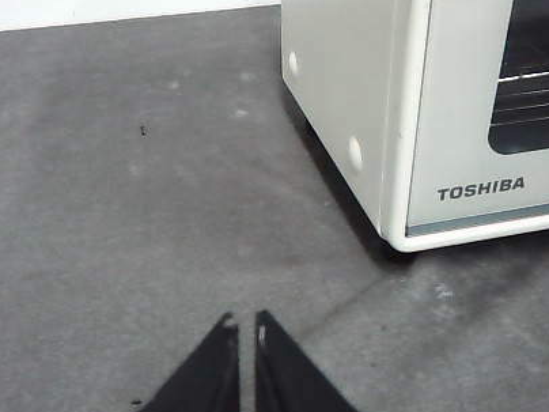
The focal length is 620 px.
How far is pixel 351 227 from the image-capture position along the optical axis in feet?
1.132

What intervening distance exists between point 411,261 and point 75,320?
0.168m

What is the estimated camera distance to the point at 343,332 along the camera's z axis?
281 mm

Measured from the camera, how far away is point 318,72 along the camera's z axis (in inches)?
13.79

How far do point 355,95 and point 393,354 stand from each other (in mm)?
119

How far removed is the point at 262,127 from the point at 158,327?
204mm

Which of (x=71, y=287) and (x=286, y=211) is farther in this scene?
(x=286, y=211)

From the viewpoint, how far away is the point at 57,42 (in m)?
0.614

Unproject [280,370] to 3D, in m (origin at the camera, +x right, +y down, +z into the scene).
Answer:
(0.001, 0.025, 0.094)

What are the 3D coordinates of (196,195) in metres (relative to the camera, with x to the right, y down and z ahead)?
(-0.048, -0.007, 0.377)

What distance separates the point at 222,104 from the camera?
48.5 cm

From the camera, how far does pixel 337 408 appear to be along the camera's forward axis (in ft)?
0.276

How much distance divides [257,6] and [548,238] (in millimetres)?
465

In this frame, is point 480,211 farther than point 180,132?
No

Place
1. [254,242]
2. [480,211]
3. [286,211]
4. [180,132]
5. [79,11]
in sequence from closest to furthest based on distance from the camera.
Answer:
[480,211], [254,242], [286,211], [180,132], [79,11]

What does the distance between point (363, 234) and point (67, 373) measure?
0.546 ft

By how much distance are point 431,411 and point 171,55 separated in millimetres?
429

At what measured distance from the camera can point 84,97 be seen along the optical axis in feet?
1.651

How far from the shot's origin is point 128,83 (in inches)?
20.66

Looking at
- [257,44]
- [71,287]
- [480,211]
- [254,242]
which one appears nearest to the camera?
[480,211]

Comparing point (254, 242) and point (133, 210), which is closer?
point (254, 242)

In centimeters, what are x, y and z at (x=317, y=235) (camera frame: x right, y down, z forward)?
(2.3, 1.6, 34.0)

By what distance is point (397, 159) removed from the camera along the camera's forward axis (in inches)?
10.31
